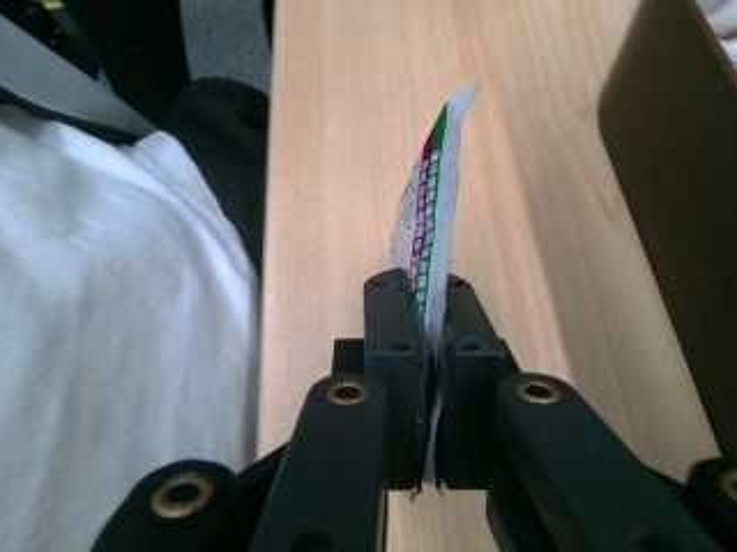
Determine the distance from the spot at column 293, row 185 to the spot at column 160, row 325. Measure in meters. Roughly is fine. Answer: 0.07 m
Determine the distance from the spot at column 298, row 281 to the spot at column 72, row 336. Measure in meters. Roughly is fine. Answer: 0.07 m
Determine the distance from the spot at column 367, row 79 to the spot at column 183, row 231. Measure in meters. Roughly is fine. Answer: 0.10 m
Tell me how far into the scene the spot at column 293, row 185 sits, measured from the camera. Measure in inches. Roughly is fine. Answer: 8 in
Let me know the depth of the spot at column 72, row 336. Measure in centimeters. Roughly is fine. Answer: 13 cm
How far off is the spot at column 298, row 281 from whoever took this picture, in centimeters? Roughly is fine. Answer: 18 cm
